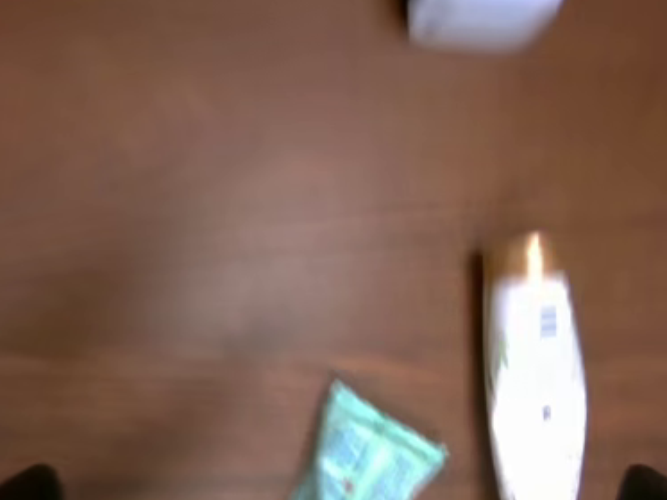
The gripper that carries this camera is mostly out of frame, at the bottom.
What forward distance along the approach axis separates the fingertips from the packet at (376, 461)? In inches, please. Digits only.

8

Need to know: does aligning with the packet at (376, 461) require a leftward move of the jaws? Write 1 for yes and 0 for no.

0

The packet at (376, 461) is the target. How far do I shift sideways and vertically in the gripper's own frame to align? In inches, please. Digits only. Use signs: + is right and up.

1, -7

